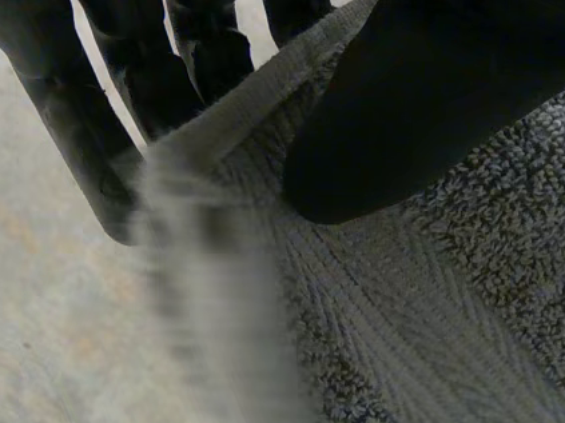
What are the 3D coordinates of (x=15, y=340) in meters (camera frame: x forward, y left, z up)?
(0.664, 0.346, -0.168)

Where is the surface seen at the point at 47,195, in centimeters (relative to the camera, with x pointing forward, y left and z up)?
(68.9, 31.1, 2.1)

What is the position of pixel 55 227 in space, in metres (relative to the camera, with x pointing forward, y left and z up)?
(0.687, 0.300, -0.021)

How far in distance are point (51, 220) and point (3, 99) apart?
0.172m

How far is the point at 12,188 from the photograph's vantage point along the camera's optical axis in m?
0.682

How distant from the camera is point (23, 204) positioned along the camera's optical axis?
68.2 centimetres

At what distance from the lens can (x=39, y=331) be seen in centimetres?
66.9

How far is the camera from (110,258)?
69.3 centimetres

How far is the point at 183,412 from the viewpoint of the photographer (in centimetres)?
68.2

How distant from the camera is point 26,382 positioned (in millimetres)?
660

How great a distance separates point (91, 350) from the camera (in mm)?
676

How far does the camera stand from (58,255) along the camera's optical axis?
0.683 m

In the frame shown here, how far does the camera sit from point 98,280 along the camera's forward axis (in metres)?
0.687
